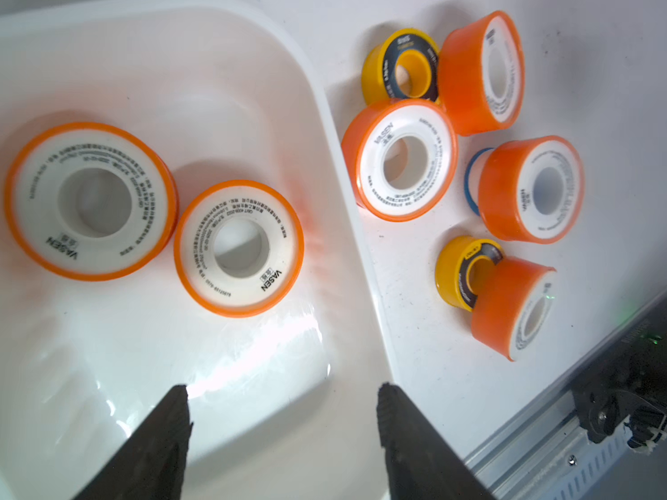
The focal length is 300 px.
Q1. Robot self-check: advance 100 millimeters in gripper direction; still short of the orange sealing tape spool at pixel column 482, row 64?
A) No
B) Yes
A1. B) Yes

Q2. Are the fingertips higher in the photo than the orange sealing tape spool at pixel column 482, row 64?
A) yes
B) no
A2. B) no

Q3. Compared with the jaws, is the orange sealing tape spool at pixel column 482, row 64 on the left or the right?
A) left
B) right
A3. B) right

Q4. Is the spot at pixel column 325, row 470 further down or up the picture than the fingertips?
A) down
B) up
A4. A) down

